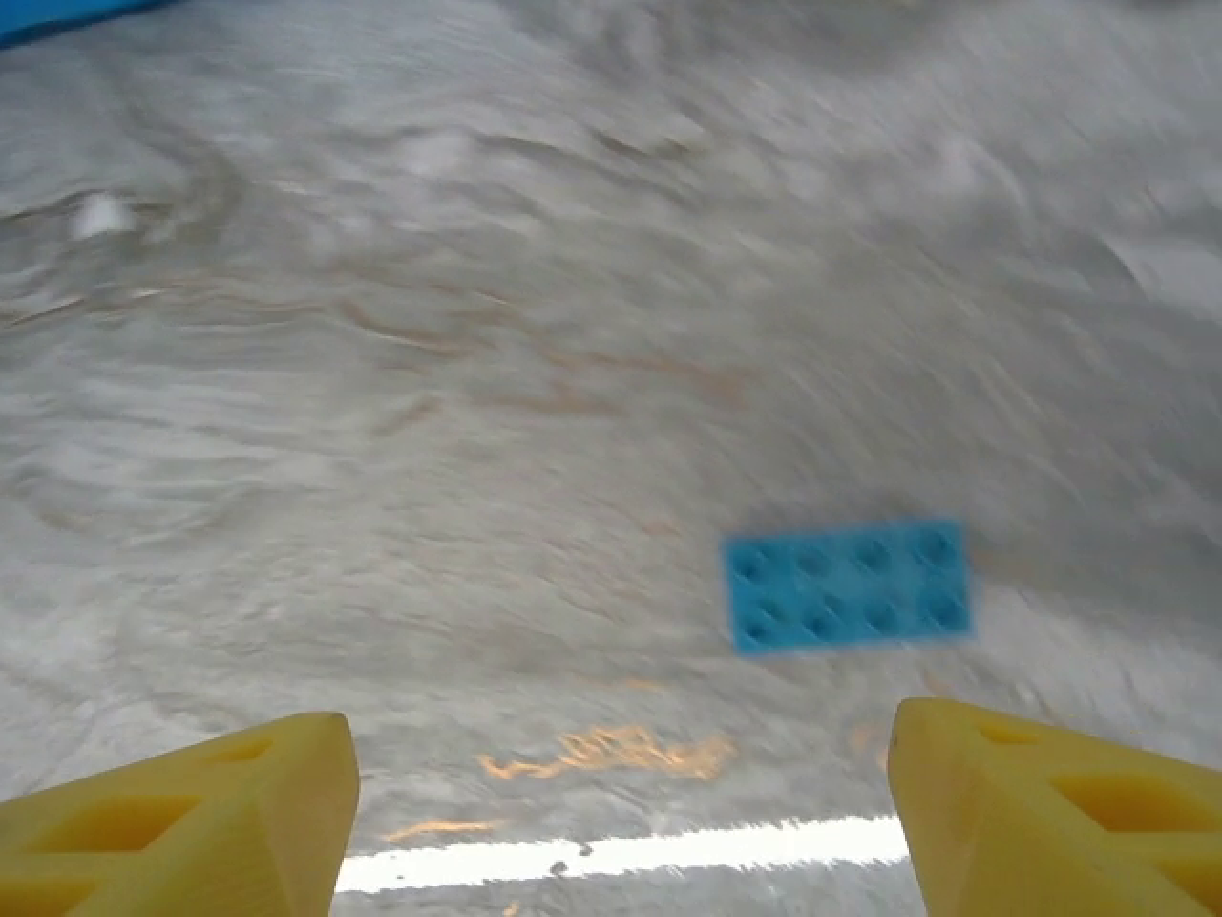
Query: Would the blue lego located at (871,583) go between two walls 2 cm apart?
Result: No.
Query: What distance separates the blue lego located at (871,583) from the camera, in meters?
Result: 0.199 m.
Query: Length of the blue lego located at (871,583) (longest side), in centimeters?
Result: 6.2 cm.
